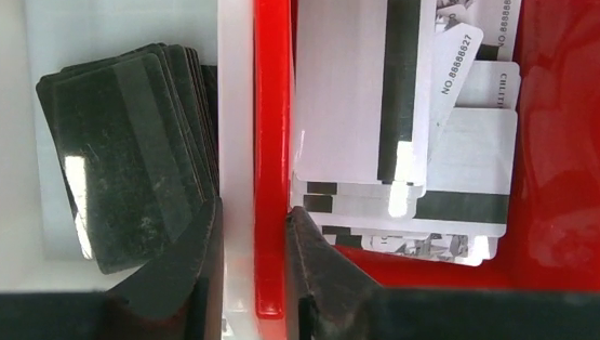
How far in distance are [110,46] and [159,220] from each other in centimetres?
8.3

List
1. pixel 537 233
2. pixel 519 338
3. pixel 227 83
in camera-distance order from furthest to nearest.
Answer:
pixel 537 233, pixel 227 83, pixel 519 338

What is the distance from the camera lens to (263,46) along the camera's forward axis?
0.431 ft

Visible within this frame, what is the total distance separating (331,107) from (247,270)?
77mm

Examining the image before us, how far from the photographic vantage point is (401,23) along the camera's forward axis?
181 mm

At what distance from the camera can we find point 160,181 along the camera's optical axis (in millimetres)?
191

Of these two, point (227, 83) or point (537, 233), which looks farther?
point (537, 233)

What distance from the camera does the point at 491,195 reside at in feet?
0.661

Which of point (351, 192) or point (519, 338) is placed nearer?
point (519, 338)

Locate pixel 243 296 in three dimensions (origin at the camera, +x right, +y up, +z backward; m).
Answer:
(-0.017, -0.038, -0.143)

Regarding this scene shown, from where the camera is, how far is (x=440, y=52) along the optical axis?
0.190 metres

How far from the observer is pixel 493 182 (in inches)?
7.88

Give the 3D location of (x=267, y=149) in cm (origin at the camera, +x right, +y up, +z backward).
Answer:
(-1.0, 0.6, -13.5)

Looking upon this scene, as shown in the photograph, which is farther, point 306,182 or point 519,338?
point 306,182

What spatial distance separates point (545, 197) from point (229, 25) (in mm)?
133

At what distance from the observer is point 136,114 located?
18.8 centimetres

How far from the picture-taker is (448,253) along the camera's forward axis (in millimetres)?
207

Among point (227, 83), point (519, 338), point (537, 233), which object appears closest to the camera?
point (519, 338)

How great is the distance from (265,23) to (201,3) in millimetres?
88

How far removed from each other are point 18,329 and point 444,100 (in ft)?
0.606

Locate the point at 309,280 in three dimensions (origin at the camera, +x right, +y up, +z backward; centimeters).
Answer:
(0.2, -2.0, -8.7)

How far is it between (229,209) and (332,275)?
0.057 metres

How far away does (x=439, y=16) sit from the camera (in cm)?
19.2
